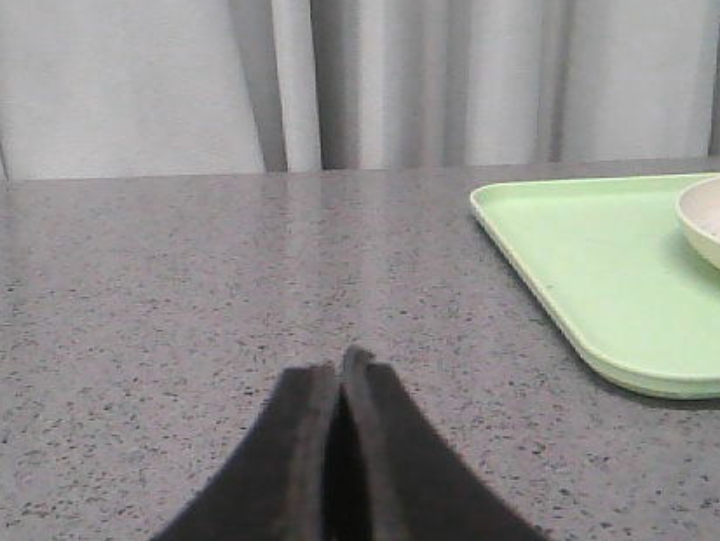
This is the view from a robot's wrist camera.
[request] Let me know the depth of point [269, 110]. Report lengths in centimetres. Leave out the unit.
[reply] 65.0
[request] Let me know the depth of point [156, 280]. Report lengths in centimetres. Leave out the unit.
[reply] 45.4
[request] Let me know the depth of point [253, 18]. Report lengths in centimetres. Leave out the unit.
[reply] 62.2
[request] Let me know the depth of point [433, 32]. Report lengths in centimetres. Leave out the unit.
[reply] 64.7
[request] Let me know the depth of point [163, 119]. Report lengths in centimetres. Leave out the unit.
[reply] 63.5
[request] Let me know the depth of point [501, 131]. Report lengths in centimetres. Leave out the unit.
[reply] 66.2
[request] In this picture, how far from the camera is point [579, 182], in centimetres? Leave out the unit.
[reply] 57.3
